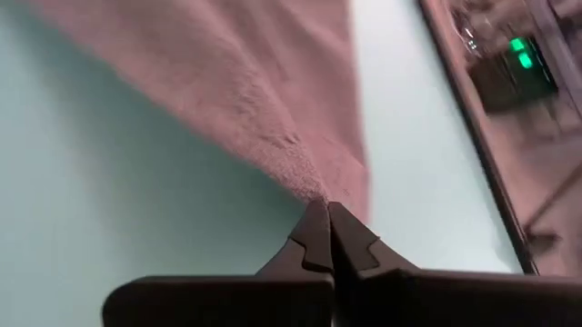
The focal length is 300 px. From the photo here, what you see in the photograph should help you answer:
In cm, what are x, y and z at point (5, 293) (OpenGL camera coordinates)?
(-17.8, -8.0, -18.1)

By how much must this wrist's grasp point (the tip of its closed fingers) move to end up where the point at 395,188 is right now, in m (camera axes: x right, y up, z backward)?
(0.129, -0.014, -0.293)

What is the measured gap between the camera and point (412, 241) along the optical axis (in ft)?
1.285

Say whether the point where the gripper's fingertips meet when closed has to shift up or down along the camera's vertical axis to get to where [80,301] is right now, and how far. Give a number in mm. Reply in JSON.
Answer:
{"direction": "down", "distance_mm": 74}

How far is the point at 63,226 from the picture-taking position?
203 mm

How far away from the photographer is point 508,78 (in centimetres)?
263.3

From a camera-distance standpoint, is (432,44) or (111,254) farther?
(432,44)

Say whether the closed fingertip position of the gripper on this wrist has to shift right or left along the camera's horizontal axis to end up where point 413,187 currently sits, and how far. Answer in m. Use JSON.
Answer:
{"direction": "right", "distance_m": 0.163}

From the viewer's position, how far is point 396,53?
0.498m

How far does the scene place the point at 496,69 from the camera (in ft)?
8.861

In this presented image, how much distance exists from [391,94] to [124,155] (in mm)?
378

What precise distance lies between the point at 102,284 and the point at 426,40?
62.5 centimetres

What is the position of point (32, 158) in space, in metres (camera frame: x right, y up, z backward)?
(-0.184, 0.004, -0.204)

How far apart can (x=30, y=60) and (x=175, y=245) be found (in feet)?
0.584

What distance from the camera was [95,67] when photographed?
240mm

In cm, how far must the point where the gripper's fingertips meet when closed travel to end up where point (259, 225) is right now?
17.8

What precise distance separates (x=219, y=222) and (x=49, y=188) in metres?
0.125

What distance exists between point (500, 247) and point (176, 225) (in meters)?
0.541

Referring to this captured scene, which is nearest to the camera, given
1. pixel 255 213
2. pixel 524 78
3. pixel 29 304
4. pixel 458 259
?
pixel 29 304

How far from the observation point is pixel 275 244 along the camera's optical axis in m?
0.279

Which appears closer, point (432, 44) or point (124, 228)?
point (124, 228)

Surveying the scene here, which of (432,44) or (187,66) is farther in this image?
(432,44)

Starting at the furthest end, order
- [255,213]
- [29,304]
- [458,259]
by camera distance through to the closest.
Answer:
[458,259], [255,213], [29,304]

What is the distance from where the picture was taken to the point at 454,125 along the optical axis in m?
0.536

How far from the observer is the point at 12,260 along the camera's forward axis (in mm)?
186

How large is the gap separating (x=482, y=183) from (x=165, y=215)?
539mm

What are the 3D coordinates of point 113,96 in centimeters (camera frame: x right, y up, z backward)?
(-15.0, 5.7, -24.2)
